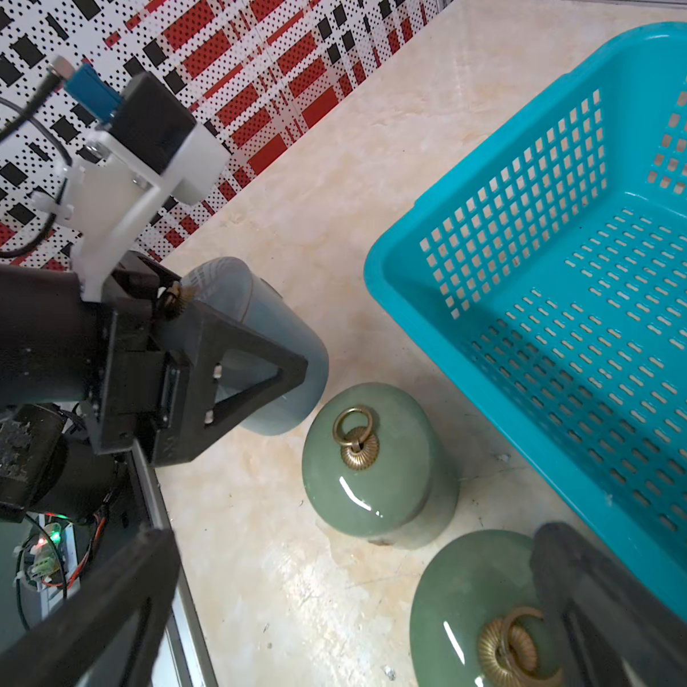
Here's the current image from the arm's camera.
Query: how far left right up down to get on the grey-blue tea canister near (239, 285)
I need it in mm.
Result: 62 mm left, 18 mm up.
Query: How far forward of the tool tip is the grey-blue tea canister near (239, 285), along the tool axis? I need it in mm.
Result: 137 mm.
